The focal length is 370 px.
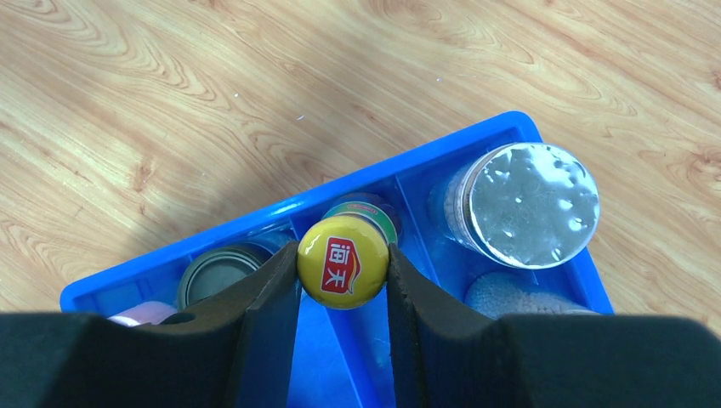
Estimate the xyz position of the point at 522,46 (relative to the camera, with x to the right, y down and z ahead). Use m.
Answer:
(0.141, -0.133, 0.311)

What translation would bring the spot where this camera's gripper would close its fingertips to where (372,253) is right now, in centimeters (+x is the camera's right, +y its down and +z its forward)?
(1.1, -0.2, -2.3)

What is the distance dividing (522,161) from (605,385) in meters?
0.144

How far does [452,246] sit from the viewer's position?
31.0 cm

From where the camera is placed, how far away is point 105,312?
0.925ft

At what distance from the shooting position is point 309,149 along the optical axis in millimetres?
328

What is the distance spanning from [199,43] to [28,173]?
212 mm

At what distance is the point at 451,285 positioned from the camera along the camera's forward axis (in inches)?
12.25

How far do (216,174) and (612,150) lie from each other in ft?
1.132

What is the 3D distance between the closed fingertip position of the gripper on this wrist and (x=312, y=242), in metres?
0.024

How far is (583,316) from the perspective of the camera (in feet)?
0.110

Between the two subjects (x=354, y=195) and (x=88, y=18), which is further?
(x=88, y=18)

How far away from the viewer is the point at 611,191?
0.993ft

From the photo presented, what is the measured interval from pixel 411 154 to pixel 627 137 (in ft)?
0.667

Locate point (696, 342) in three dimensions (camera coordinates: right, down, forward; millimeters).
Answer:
(30, 12, 32)

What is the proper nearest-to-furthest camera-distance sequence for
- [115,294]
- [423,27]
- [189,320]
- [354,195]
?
1. [189,320]
2. [354,195]
3. [115,294]
4. [423,27]

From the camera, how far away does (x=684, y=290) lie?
297 millimetres

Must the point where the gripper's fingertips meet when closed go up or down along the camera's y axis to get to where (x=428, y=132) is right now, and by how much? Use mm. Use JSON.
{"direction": "up", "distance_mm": 80}

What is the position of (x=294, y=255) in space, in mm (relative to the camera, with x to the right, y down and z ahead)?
(-22, 19, 127)

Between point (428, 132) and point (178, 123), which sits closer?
point (428, 132)

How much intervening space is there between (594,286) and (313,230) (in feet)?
0.635

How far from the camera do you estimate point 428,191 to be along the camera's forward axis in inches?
12.02

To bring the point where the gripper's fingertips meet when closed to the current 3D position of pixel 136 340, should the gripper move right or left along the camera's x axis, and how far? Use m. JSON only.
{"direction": "left", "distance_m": 0.020}

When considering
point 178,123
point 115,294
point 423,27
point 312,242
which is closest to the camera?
point 312,242

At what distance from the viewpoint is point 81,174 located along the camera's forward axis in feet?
1.145

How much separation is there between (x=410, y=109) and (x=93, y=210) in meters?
0.314

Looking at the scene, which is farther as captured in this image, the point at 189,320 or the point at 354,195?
the point at 354,195
